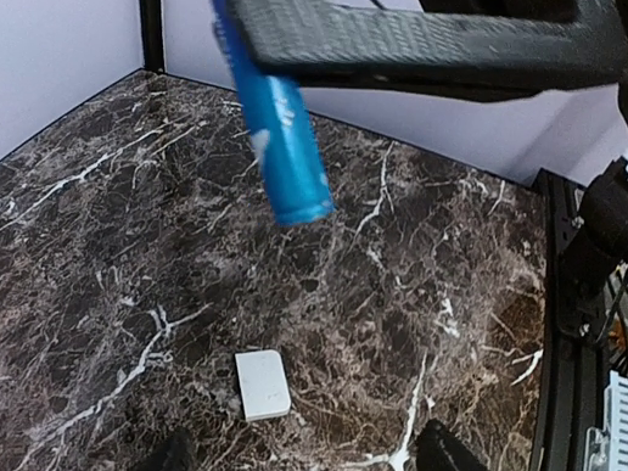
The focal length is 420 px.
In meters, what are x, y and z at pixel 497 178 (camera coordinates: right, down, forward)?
(0.262, -0.080, 0.555)

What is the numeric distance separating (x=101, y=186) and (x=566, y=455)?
1.831 ft

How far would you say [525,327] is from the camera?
0.377 m

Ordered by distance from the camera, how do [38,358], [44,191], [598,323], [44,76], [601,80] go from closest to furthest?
[601,80] → [38,358] → [598,323] → [44,191] → [44,76]

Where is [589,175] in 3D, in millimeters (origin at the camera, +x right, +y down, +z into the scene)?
(436, -91, 558)

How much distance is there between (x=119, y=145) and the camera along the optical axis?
1.662 ft

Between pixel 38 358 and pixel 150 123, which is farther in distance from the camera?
pixel 150 123

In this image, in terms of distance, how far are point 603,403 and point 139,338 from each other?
17.24 inches

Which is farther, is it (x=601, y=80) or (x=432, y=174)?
(x=432, y=174)

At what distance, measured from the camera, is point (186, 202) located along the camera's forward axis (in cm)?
44.6

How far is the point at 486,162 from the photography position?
24.85 inches

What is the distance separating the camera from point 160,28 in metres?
0.701

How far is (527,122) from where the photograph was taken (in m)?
0.558

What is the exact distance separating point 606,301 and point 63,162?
691 millimetres

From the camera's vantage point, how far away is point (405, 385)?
327mm

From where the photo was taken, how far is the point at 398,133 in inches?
26.11

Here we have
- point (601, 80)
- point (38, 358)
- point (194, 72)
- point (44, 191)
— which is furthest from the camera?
point (194, 72)

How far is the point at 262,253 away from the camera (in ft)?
1.341

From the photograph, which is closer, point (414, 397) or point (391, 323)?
point (414, 397)

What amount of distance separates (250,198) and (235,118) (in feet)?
0.579

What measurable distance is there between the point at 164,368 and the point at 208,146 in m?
0.306

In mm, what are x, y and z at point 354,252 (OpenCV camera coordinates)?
(41, 17, 424)

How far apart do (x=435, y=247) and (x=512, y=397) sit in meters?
0.181
